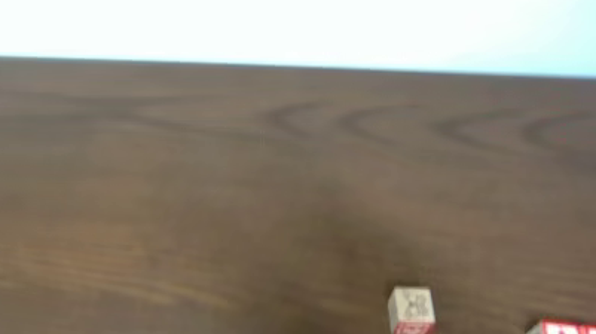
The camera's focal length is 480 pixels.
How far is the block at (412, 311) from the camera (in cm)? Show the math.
Physical size ≈ 3.5 cm
Edges: (388, 311), (433, 311)
Size in the image = 433 − 388 = 45 px
Distance = focal length × physical size / size in the image = 480 × 3.5 / 45 = 37.3 cm
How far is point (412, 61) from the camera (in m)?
0.64
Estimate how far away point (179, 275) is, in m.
0.47
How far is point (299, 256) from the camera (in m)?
0.47
